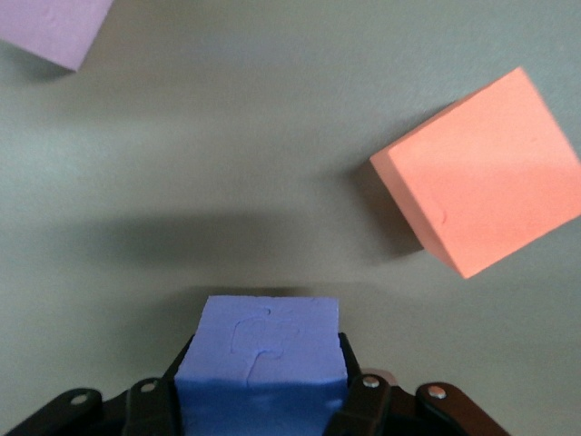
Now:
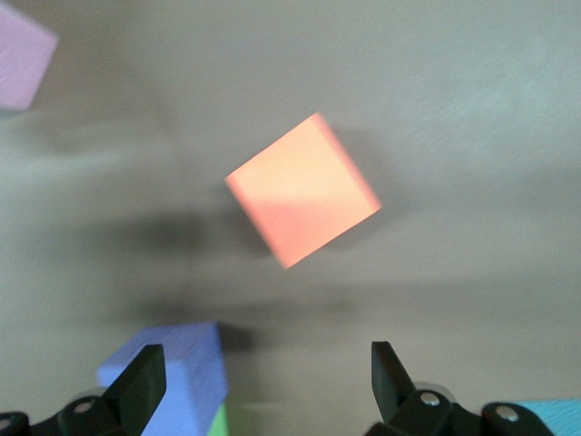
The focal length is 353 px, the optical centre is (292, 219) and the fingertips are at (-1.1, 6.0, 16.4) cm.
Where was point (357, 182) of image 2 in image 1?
[575, 162]
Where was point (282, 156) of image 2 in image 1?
[467, 126]
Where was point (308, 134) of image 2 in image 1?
[508, 96]
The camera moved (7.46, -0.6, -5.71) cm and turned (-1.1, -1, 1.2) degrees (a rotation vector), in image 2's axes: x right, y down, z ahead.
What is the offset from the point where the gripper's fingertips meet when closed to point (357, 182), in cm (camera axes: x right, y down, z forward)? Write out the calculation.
Match in image 1: (575, 162)
Lens distortion: small
Without the rotation = (575, 162) rotated by (1.1, 1, -1.2) degrees = (585, 148)
Disparity in x = 585 - 357 = 228 px
Pixels from centre = 585 - 292 = 293 px
Depth = (focal length * move right - pixels from centre * move ahead) / disparity = (353 * 7.46 - 293 * (-5.71)) / 228 = (2633.38 - (-1673.03)) / 228 = 4306.41 / 228 = 18.9 cm
Right of the camera = (x - centre x) * depth / focal length = (357 - 292) * 18.9 / 353 = 3.5 cm
Down from the camera = (y - centre y) * depth / focal length = (182 - 219) * 18.9 / 353 = -2.0 cm
From the fingertips = (right, down, depth) - fingertips = (3.5, -2.0, 18.9) - (-1.1, 6.0, 16.4) = (4.6, -8.0, 2.5) cm
Between the fingers? no
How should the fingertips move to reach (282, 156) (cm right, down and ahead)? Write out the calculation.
Match in image 1: (467, 126)
Lens distortion: small
Without the rotation = (467, 126) rotated by (1.1, 1, -1.2) degrees = (474, 114)
Disparity in x = 474 - 282 = 192 px
Pixels from centre = 474 - 292 = 182 px
Depth = (focal length * move right - pixels from centre * move ahead) / disparity = (353 * 7.46 - 182 * (-5.71)) / 192 = (2633.38 - (-1039.22)) / 192 = 3672.6 / 192 = 19.1 cm
Right of the camera = (x - centre x) * depth / focal length = (282 - 292) * 19.1 / 353 = -0.5 cm
Down from the camera = (y - centre y) * depth / focal length = (156 - 219) * 19.1 / 353 = -3.4 cm
From the fingertips = (right, down, depth) - fingertips = (-0.5, -3.4, 19.1) - (-1.1, 6.0, 16.4) = (0.6, -9.4, 2.7) cm
Between the fingers? no
